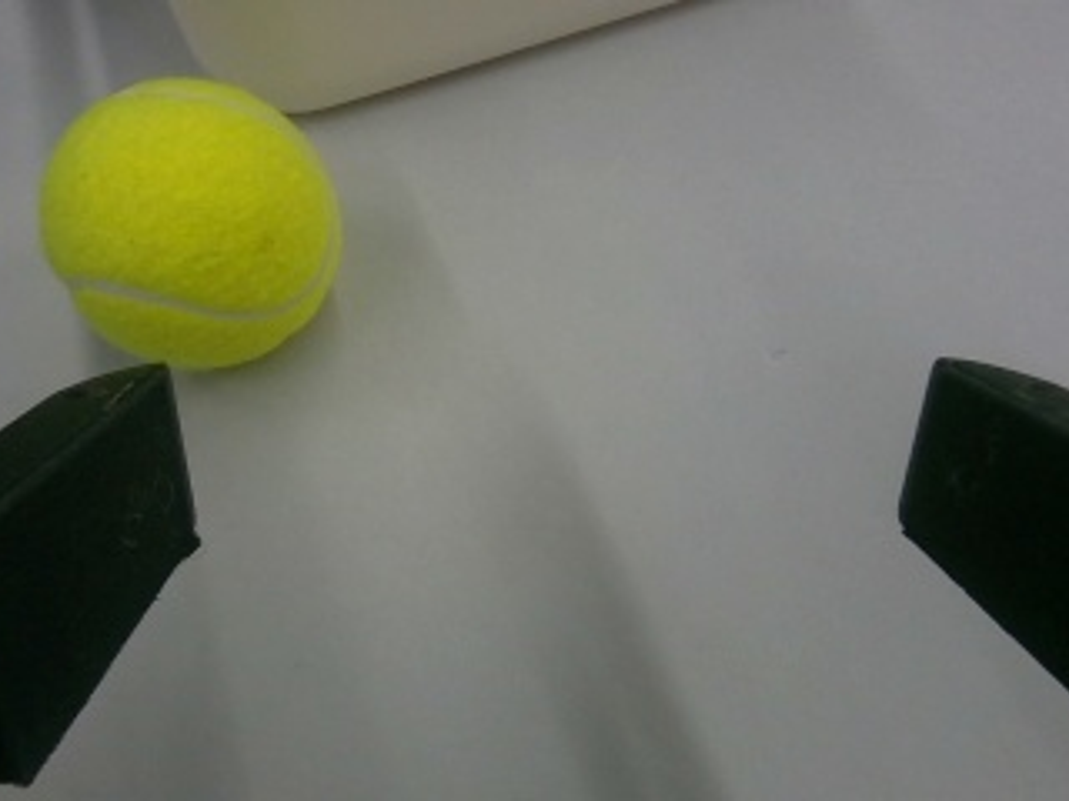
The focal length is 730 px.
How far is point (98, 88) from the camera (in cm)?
25.0
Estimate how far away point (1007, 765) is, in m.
0.151
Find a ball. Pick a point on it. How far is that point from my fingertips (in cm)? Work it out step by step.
Where the fingertips would meet: at (550, 442), depth ≈ 11.2 cm
Ball: at (192, 218), depth ≈ 14.8 cm
Forward = object depth - fingertip depth = 14.8 - 11.2 = 3.6 cm
Right of the fingertips ≈ -7.0 cm
Down from the fingertips ≈ -4.4 cm
Straight-line distance = sqrt(forward^2 + right^2 + down^2) = sqrt(3.6^2 + (-7.0)^2 + (-4.4)^2) = 9.0 cm
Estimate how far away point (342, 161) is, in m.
0.232
